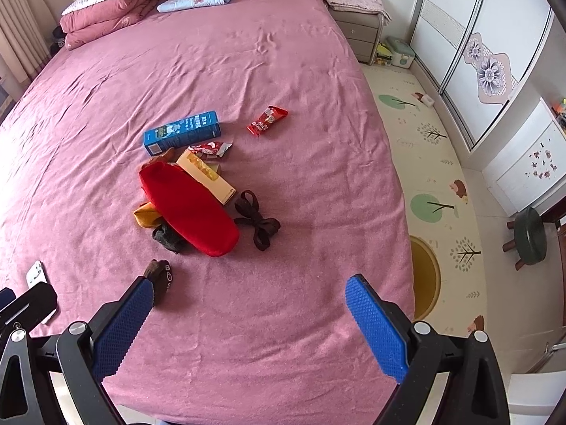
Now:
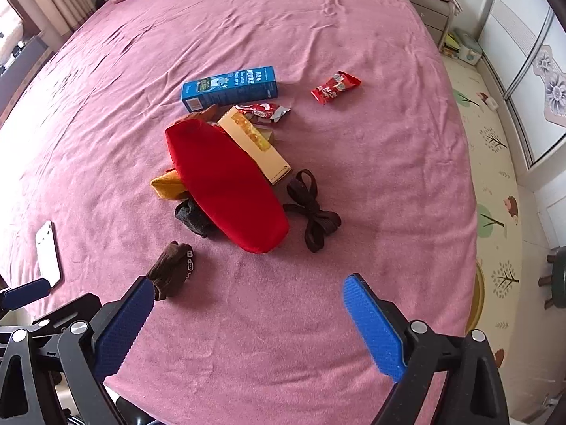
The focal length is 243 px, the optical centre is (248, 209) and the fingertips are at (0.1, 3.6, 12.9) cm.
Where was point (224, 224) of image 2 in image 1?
[193, 238]
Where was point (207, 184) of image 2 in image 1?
[176, 210]
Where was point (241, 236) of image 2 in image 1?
[206, 245]
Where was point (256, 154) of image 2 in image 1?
[208, 184]
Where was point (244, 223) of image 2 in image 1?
[206, 234]
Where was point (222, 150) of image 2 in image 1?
[183, 183]
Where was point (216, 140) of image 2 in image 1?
[177, 176]
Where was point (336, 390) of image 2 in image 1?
[306, 357]
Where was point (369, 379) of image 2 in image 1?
[332, 344]
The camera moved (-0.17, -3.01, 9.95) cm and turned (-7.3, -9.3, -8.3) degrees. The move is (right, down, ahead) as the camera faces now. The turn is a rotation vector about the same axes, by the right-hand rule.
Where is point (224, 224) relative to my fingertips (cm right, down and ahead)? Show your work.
In image 1: (193, 238)
Lens distortion: small
Corrected for the turn = (193, 238) rotated by (7.3, 9.3, 8.3) degrees = (232, 201)
Disparity in y = 201 - 224 = -23 px
Pixels from centre = 201 - 209 = -8 px
Depth = (focal length * move down - pixels from centre * move ahead) / disparity = (243 * (-3.01) - (-8) * 9.95) / (-23) = (-731.43 - (-79.6)) / (-23) = -651.83 / (-23) = 28.3 cm
Right of the camera = (x - centre x) * depth / focal length = (224 - 248) * 28.3 / 243 = -2.8 cm
Down from the camera = (y - centre y) * depth / focal length = (224 - 209) * 28.3 / 243 = 1.7 cm
Offset = (right, down, depth) - fingertips = (-2.8, 1.7, 28.3) - (0.1, 3.6, 12.9) = (-2.9, -1.9, 15.4) cm
Would closing now pinch that exact spot? no
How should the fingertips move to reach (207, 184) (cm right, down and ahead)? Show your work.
In image 1: (176, 210)
Lens distortion: too large to triangulate
Depth by eye ~ 28.0 cm
Right of the camera = (x - centre x) * depth / focal length = (207 - 248) * 28.0 / 243 = -4.7 cm
Down from the camera = (y - centre y) * depth / focal length = (184 - 209) * 28.0 / 243 = -2.9 cm
Offset = (right, down, depth) - fingertips = (-4.7, -2.9, 28.0) - (0.1, 3.6, 12.9) = (-4.8, -6.5, 15.1) cm
Would closing now pinch that exact spot? no
